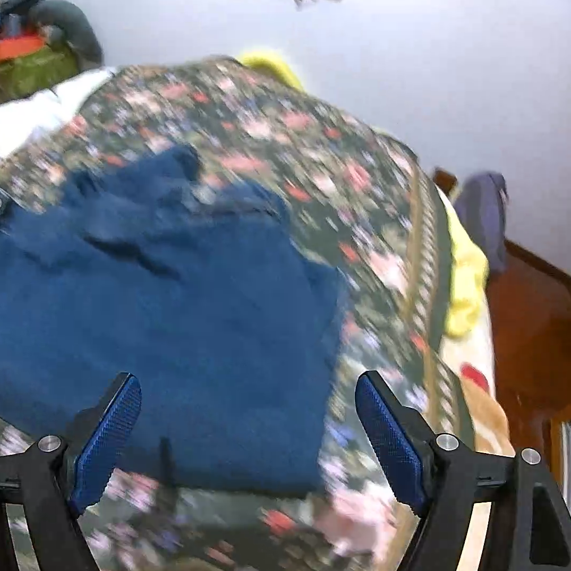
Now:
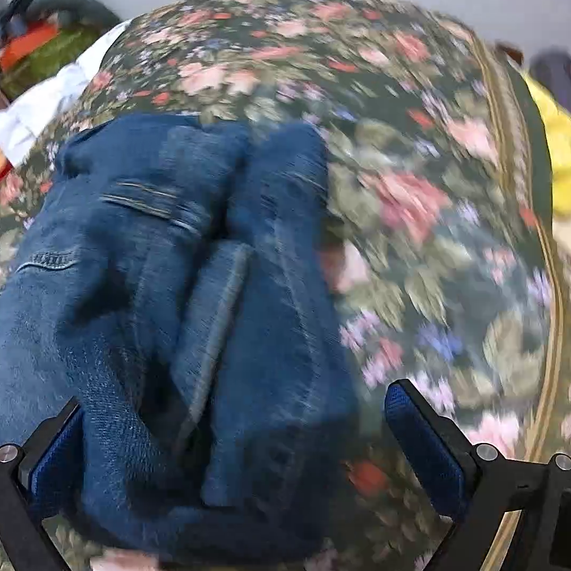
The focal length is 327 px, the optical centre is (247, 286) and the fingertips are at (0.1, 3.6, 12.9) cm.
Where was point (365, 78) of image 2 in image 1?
[312, 208]
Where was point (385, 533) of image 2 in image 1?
[293, 564]
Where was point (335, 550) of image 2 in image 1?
out of view
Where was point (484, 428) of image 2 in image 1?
[368, 492]
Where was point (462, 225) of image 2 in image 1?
[364, 348]
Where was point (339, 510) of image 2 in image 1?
[258, 545]
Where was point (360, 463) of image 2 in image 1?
[272, 510]
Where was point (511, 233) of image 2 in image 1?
[401, 357]
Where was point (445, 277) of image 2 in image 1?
[345, 384]
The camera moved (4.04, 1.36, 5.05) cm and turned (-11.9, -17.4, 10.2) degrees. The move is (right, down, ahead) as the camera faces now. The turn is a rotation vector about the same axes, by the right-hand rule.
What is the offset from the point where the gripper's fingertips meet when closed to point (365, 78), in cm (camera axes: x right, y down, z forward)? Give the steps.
Match in image 1: (312, 208)
Lens distortion: too large to triangulate
Depth by eye: about 23.0 cm
Right of the camera: about 10.3 cm
Down from the camera: about -18.2 cm
Offset = (right, down, depth) - fingertips = (10.3, -18.2, 23.0) - (0.1, 3.6, 12.9) = (10.2, -21.8, 10.1) cm
Between the fingers? no
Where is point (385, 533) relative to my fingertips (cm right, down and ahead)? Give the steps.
Match in image 1: (293, 564)
Lens distortion: too large to triangulate
Depth by eye: about 11.4 cm
Right of the camera: about 6.7 cm
Down from the camera: about 12.0 cm
Offset = (right, down, depth) - fingertips = (6.7, 12.0, 11.4) - (0.1, 3.6, 12.9) = (6.6, 8.4, -1.5) cm
Between the fingers? no
